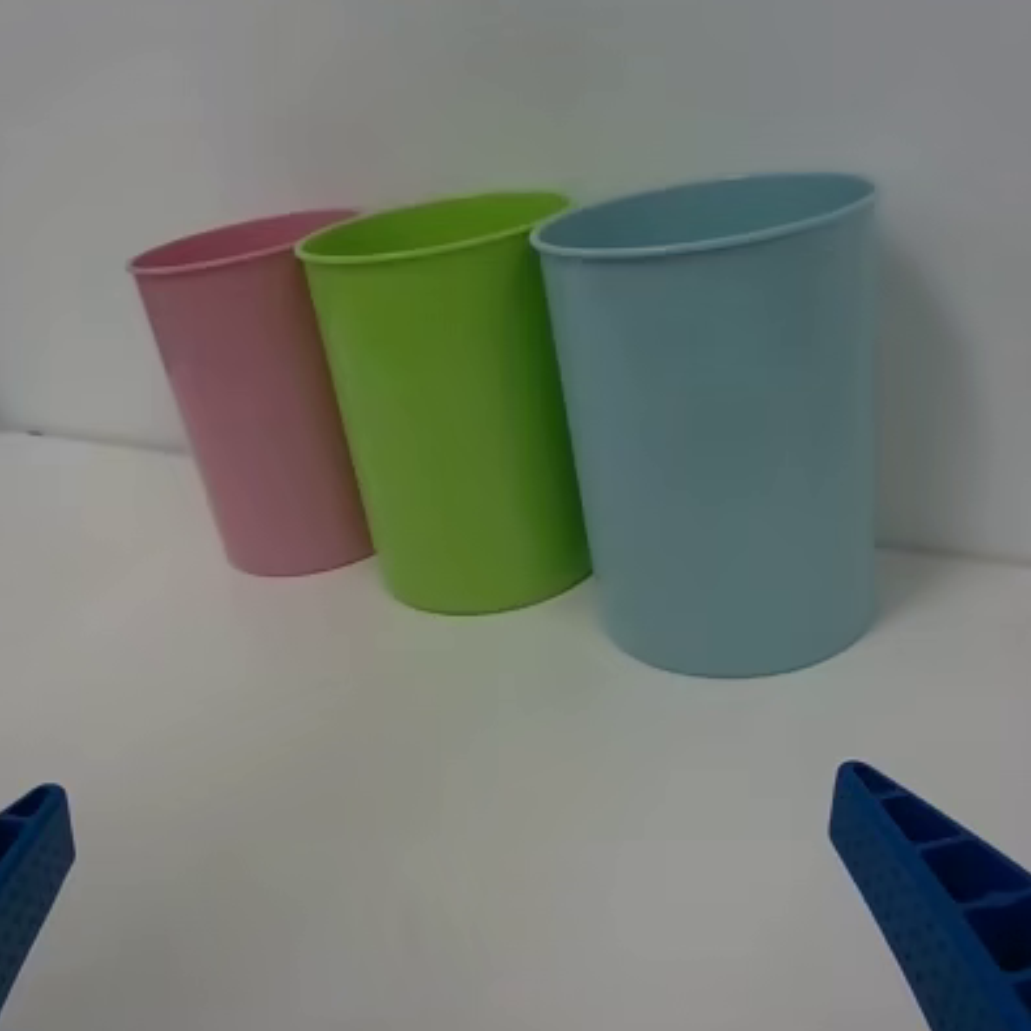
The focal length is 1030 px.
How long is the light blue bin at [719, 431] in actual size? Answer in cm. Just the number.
26.6
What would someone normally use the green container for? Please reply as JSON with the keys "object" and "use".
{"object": "green container", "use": "holding rubbish or other small items"}
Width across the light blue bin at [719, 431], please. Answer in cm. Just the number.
14.5
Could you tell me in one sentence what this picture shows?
Three plain, open-topped containers in different colours stand in a row on a white surface against a pale wall, with the blue fingers of a gripper at the lower edges.
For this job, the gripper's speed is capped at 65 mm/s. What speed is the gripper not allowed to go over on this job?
The gripper must not go over 65 mm/s.
